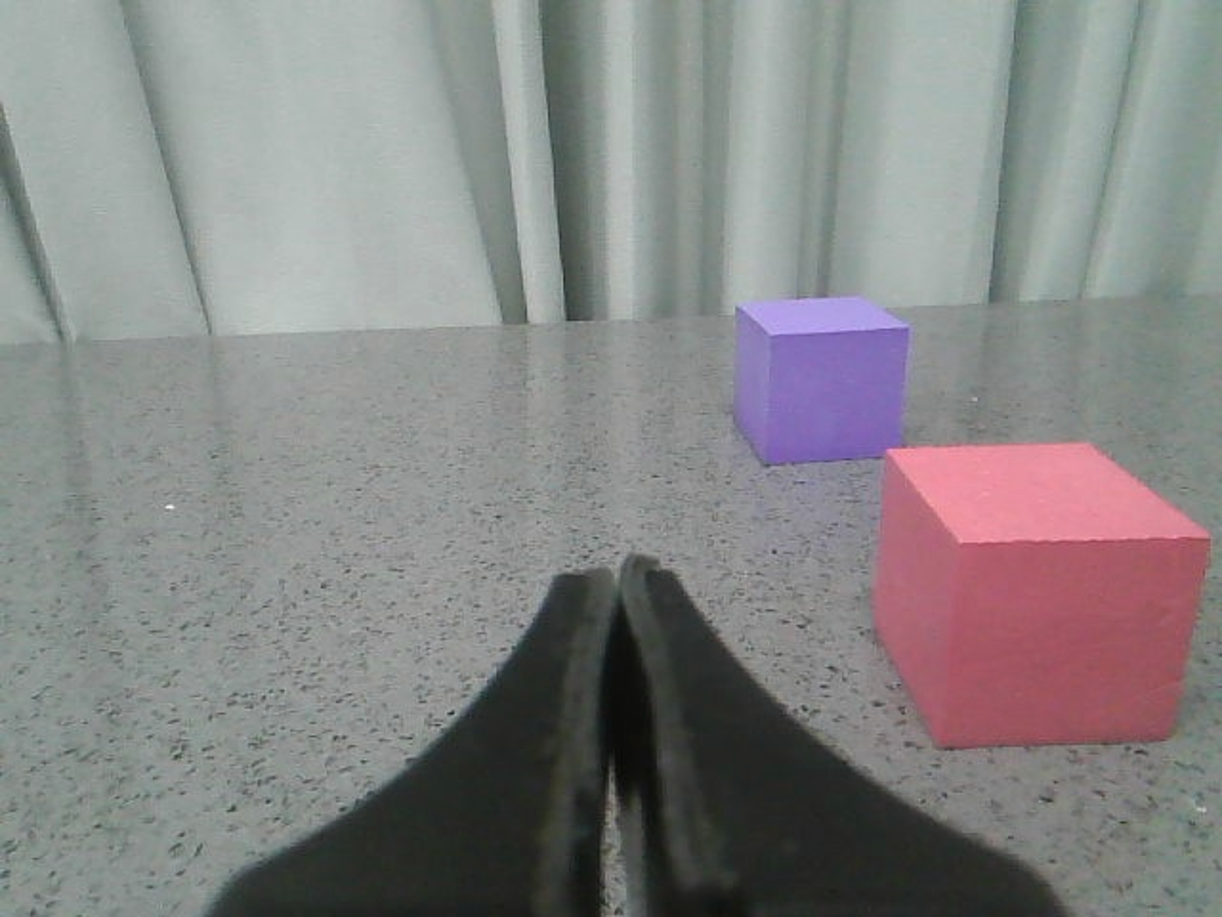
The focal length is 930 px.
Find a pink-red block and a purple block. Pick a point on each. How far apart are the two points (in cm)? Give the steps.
Pink-red block: pixel (1032, 585), depth ≈ 22.4 cm
Purple block: pixel (821, 377), depth ≈ 40.0 cm
Difference in the image plane ≈ 5.8 cm
Depth difference = 40.0 - 22.4 = 17.6 cm
Distance = √(difference in the image plane² + depth difference²) = √(5.8² + 17.6²) = 18.5 cm
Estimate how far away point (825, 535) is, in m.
0.348
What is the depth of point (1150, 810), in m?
0.219
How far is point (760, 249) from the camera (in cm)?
65.8
